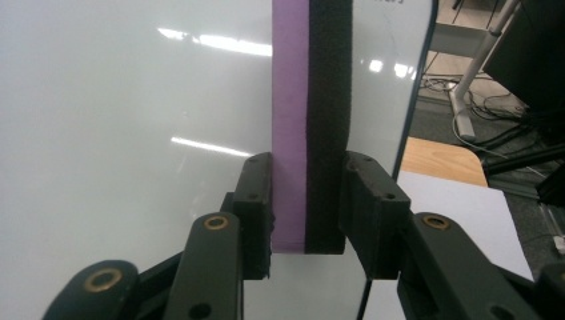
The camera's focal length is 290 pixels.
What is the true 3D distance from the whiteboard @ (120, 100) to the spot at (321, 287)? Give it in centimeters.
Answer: Best guess: 15.5 cm.
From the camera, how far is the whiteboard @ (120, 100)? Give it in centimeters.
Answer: Close to 16.6 cm.
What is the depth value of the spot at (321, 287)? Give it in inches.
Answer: It's 6.2 in away.
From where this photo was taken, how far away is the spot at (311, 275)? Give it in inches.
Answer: I'd estimate 6.2 in.
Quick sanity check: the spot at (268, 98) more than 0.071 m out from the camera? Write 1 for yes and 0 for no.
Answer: 1
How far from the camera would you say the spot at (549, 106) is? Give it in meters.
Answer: Approximately 1.294 m.
